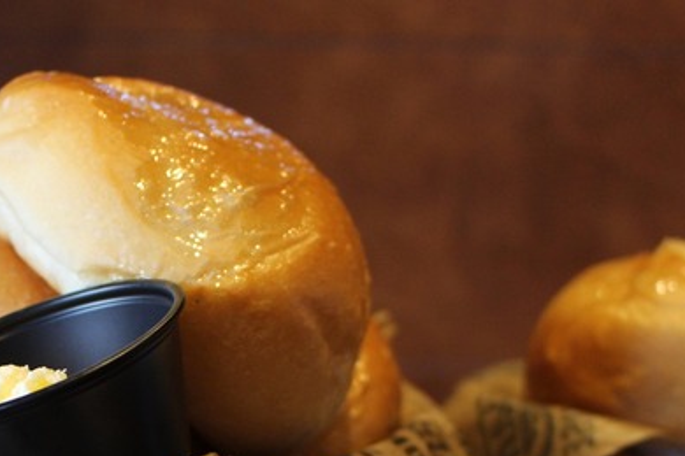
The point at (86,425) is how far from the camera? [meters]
Close to 0.367m.
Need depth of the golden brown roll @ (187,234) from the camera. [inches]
The depth is 16.3in.
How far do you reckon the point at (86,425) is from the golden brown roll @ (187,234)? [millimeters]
approx 66mm
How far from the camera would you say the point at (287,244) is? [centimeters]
42.3cm from the camera.
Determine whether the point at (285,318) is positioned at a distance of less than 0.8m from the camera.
yep
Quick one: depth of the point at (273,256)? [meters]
Estimated at 0.419m.
